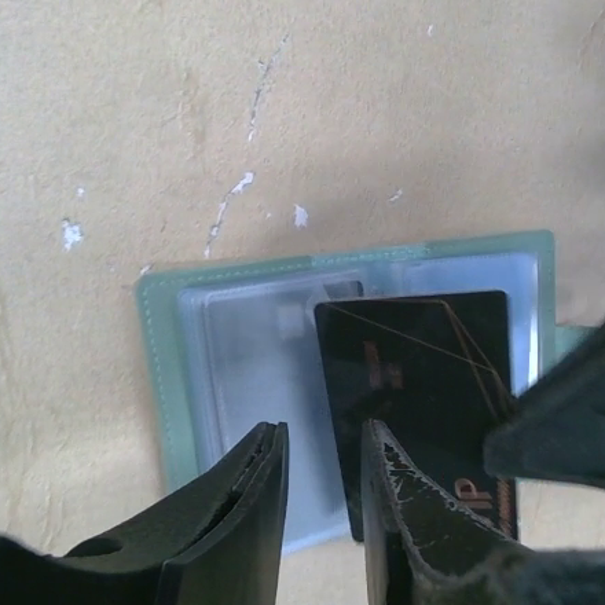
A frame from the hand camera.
Input: How far would the fingers have to move in a straight line to touch the black card @ (415,351), in centimetres?
Output: 3.6
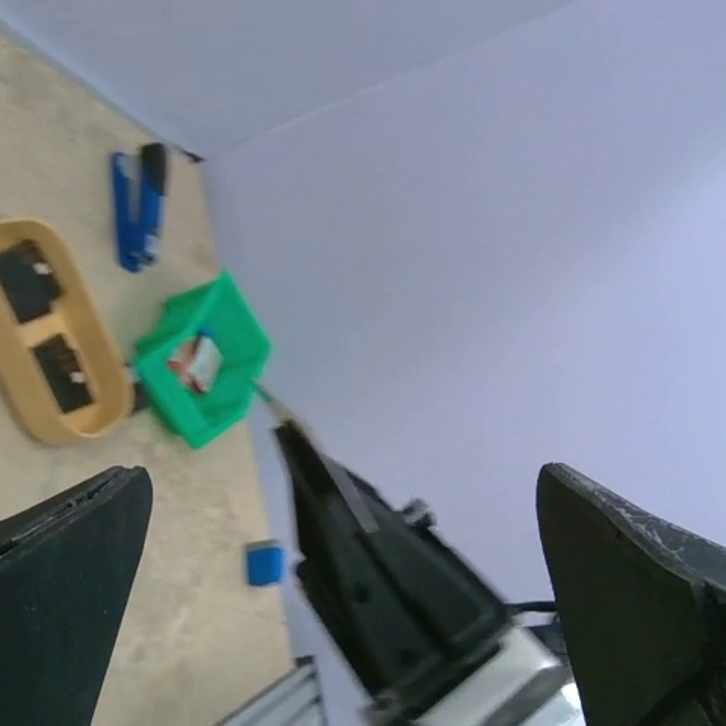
Input: How far would the fingers have to move in a straight line to touch the tan oval tray @ (9,336), in centimetres?
Output: 44.1
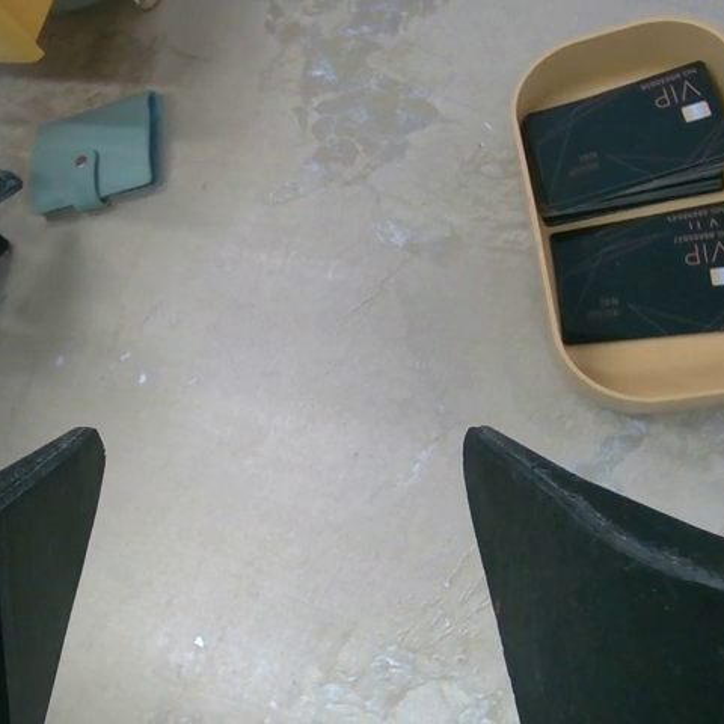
Input: How far would the fingers have to move in a straight line to touch the tan tray @ (646,376), in centimetres?
Output: 24.0
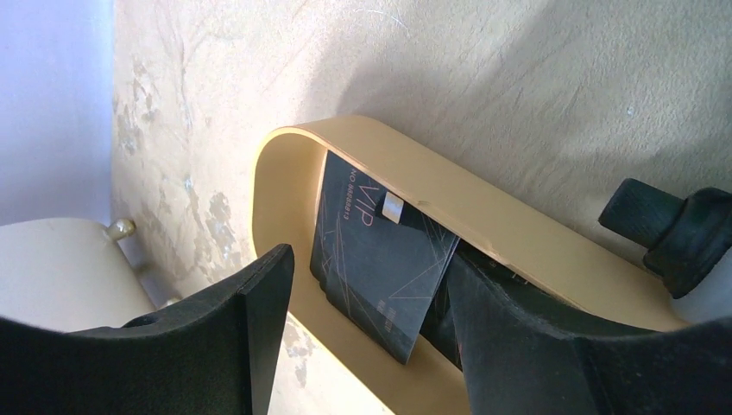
Input: How far would the fingers have to move in a straight line to touch the tan tray @ (552,257), in centimetres?
Output: 6.9
